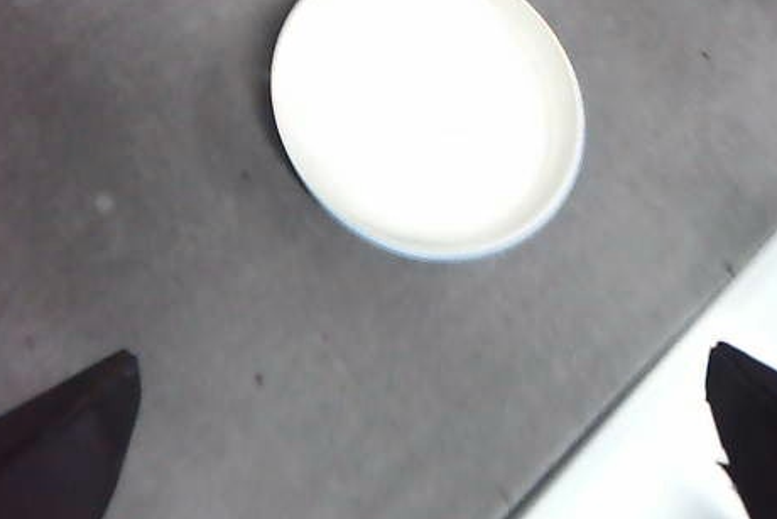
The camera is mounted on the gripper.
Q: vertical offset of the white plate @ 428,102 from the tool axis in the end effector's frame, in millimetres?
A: 55 mm down
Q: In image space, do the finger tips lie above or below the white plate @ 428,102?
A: below
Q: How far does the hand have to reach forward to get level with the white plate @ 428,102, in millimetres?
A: approx. 387 mm
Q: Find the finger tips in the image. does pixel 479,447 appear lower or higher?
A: lower
